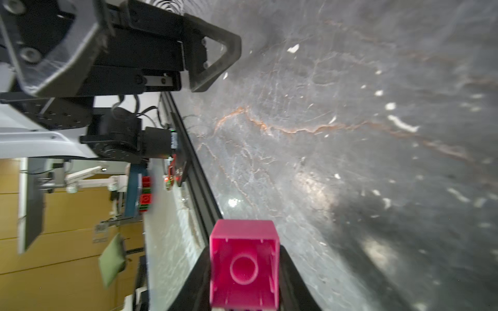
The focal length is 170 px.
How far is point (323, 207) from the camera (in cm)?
11.7
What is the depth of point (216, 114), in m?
0.256
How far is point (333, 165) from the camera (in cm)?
11.3
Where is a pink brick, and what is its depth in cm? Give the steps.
Pixel: (244, 258)
Edges: (210, 265), (279, 265)
Size in the image = 279 - 210 = 69 px
Actual size ≈ 3.1 cm
Depth = focal length · actual size / size in the image = 170 · 3.1 / 69 = 7.6 cm
